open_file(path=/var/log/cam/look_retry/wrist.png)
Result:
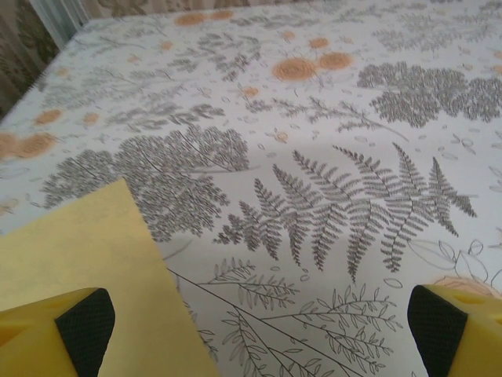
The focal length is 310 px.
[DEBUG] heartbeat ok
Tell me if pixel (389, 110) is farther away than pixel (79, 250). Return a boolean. True
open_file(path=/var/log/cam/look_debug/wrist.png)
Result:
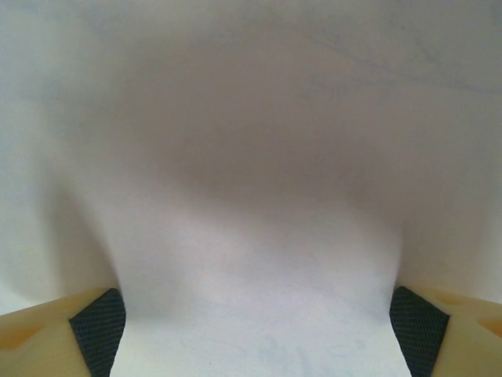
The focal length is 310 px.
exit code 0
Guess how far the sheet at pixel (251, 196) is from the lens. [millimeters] Roughly 85 millimetres
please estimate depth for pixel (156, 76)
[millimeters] Roughly 76 millimetres
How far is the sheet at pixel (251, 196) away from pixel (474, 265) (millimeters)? Roughly 69 millimetres
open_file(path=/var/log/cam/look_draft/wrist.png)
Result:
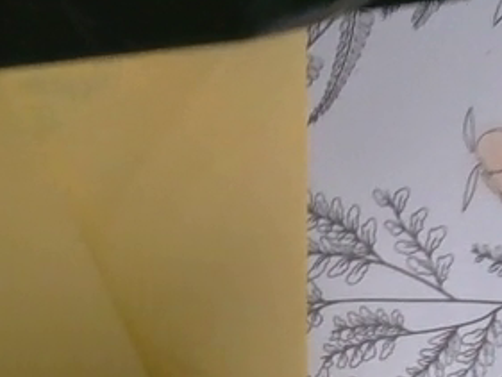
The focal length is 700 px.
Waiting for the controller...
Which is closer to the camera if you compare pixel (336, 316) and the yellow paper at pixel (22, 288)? The yellow paper at pixel (22, 288)
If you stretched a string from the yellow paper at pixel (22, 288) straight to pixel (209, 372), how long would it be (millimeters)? Roughly 31 millimetres
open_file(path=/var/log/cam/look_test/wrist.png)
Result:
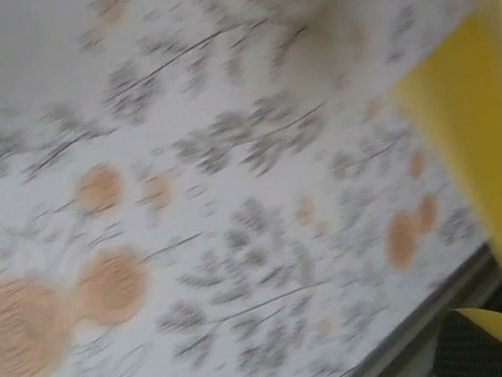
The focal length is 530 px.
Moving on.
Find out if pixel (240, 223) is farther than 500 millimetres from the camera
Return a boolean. False
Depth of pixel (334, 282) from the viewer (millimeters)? Roughly 311 millimetres
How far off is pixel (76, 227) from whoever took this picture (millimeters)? Roughly 189 millimetres
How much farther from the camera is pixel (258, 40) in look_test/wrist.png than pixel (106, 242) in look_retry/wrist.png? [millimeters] 62 millimetres
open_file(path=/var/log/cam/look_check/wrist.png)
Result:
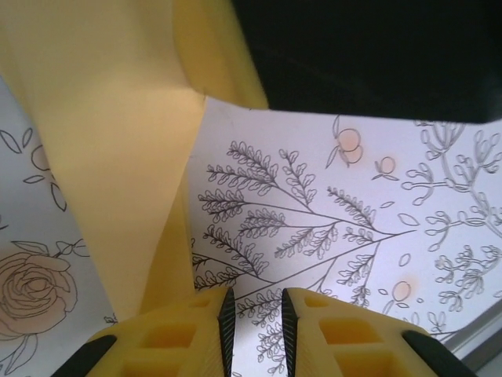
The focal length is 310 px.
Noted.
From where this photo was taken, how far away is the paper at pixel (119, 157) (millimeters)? Roughly 92 millimetres
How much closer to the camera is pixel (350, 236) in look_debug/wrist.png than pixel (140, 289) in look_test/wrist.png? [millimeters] 125 millimetres
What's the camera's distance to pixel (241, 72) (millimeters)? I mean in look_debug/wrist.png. Roughly 75 millimetres
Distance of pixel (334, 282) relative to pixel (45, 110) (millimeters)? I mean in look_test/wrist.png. Roughly 195 millimetres
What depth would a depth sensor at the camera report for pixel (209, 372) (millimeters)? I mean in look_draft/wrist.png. Roughly 109 millimetres
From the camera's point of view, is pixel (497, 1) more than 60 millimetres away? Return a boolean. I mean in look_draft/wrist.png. True
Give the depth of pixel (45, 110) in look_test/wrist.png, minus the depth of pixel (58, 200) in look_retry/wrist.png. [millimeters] -43 millimetres
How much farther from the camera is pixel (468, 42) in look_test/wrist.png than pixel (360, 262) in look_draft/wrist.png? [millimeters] 81 millimetres
